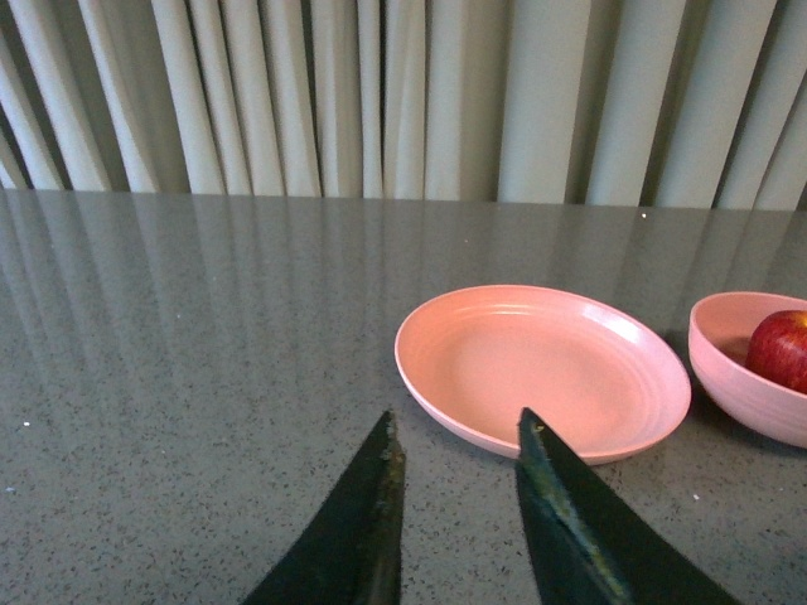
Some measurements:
Right now, the plate at (486, 353) is 11 inches from the gripper tips.
Right now, the bowl at (724, 320) is 14 inches from the gripper tips.
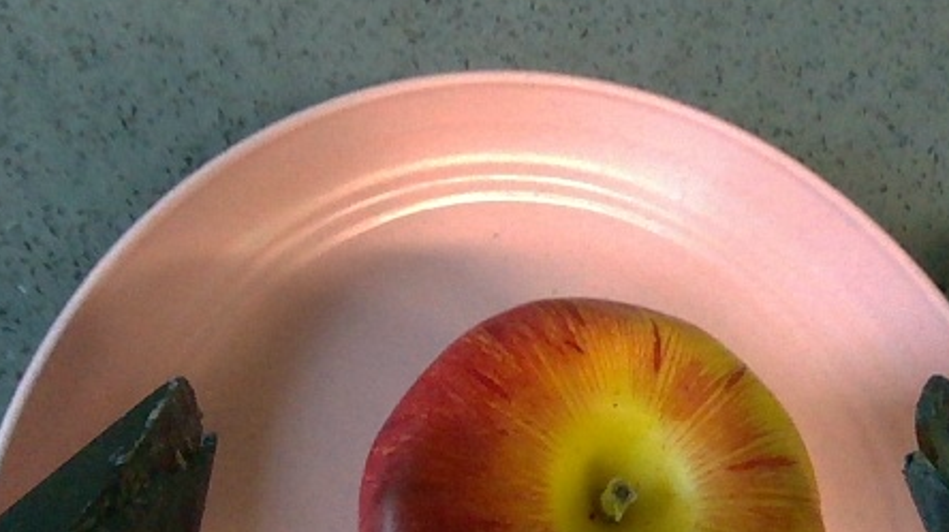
Right now, the plate at (300, 278) is 4 inches from the gripper tips.
Right now, the apple at (593, 524) is 1 inch from the gripper tips.
